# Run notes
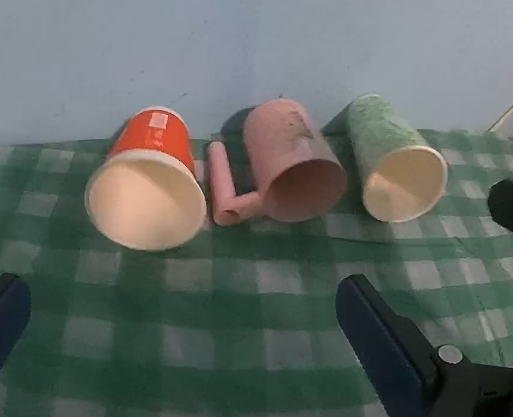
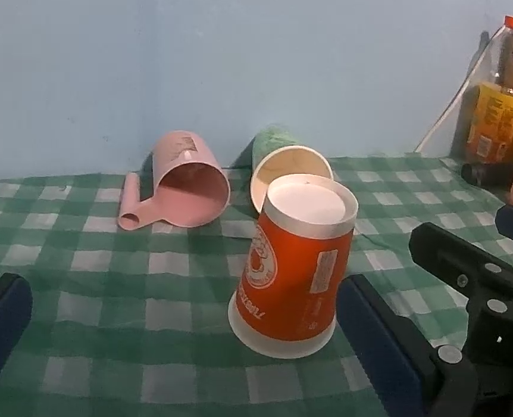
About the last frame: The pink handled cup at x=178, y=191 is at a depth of 381 millimeters.
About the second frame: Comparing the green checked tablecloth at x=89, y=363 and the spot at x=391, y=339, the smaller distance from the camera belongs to the spot at x=391, y=339.
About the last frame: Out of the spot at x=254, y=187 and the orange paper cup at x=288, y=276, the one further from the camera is the spot at x=254, y=187.
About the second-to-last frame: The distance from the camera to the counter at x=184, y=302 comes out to 254 millimeters.
